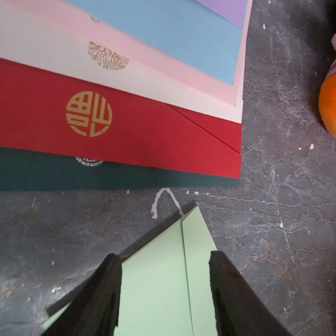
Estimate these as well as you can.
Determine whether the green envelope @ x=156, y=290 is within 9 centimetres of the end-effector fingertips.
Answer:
Yes
